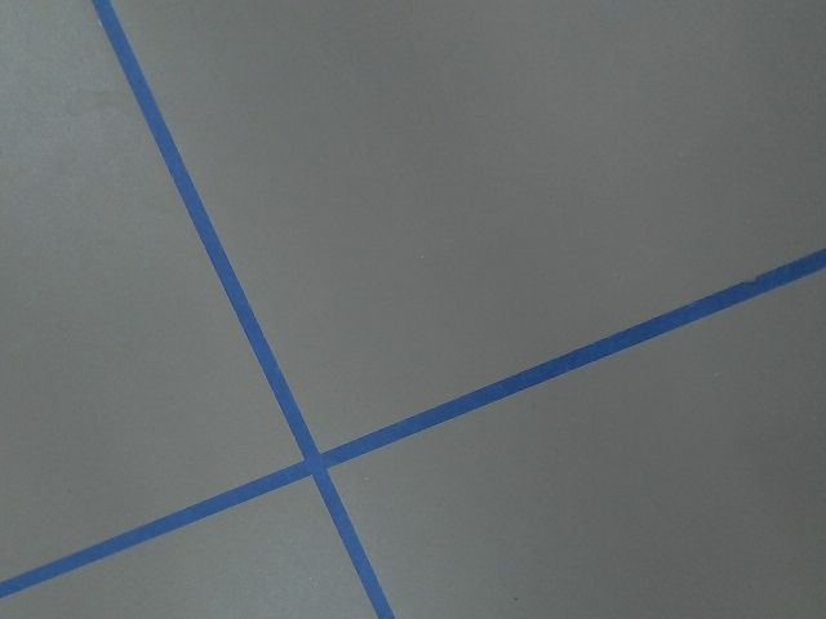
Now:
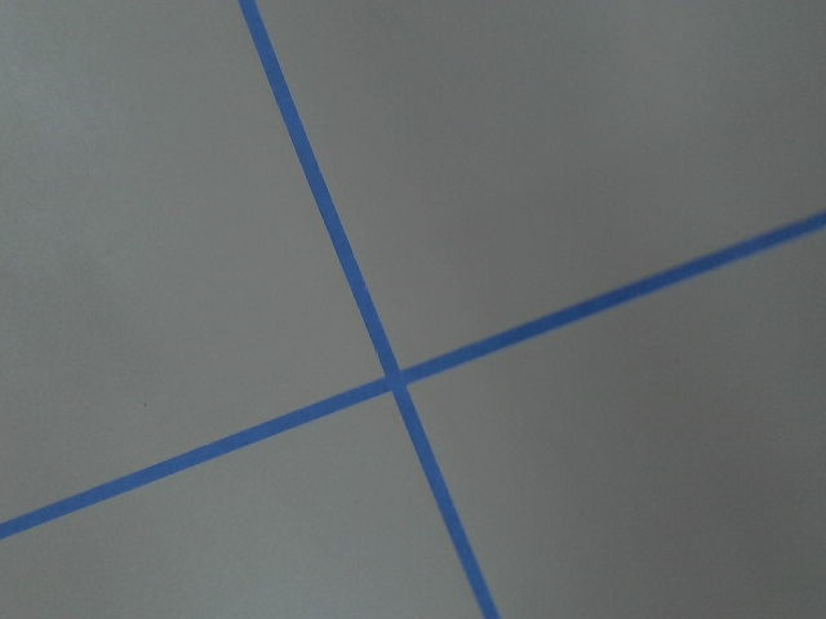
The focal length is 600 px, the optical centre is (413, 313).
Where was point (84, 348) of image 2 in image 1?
[4, 436]
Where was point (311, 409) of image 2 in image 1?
[232, 494]
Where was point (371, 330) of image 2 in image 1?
[286, 413]
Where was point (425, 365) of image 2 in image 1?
[344, 448]
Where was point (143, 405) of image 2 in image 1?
[67, 491]
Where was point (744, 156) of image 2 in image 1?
[681, 214]
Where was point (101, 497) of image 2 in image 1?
[36, 580]
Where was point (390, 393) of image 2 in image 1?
[310, 477]
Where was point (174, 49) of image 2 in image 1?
[62, 124]
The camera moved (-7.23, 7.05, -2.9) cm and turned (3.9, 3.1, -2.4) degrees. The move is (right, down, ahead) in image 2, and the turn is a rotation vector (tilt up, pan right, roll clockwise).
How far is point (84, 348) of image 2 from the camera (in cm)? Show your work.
Same point in image 1: (4, 436)
Lens distortion: small
Corrected for the turn = (4, 436) rotated by (-3.9, -3.1, 2.4) degrees = (-59, 466)
Shift in x = -59 - 84 = -143 px
Pixels from centre = -59 - 413 = -472 px
Depth = (focal length * move right - pixels from centre * move ahead) / shift = (600 * (-7.23) - (-472) * (-2.9)) / (-143) = (-4338 - 1368.8) / (-143) = -5706.8 / (-143) = 39.9 cm
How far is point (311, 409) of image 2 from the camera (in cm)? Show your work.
Same point in image 1: (232, 494)
Lens distortion: small
Corrected for the turn = (232, 494) rotated by (-3.9, -3.1, 2.4) degrees = (183, 535)
Shift in x = 183 - 311 = -128 px
Pixels from centre = 183 - 413 = -230 px
Depth = (focal length * move right - pixels from centre * move ahead) / shift = (600 * (-7.23) - (-230) * (-2.9)) / (-128) = (-4338 - 667) / (-128) = -5005 / (-128) = 39.1 cm
